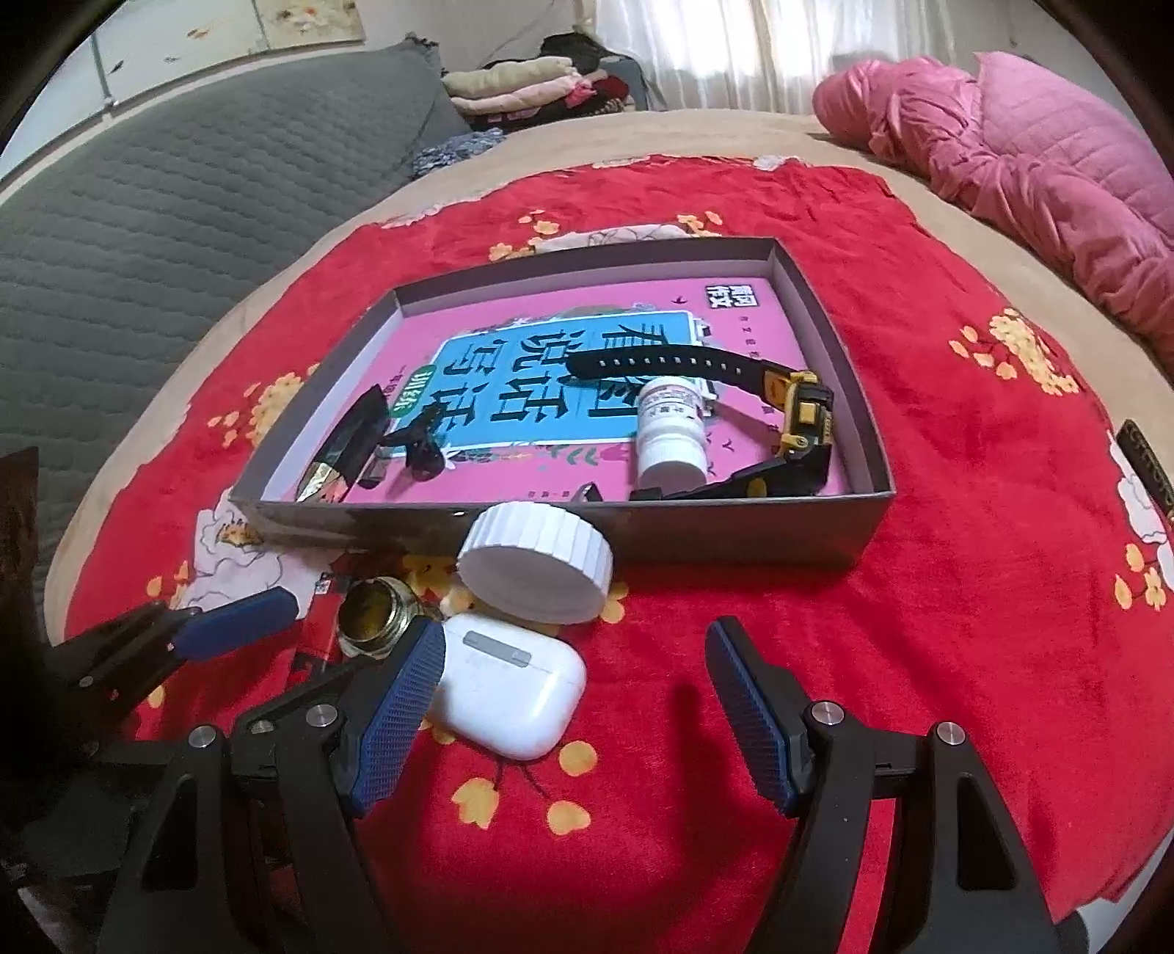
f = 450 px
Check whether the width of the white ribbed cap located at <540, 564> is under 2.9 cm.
No.
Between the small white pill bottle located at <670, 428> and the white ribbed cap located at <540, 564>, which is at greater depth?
The small white pill bottle.
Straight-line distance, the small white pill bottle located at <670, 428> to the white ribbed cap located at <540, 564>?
~6.8 cm.
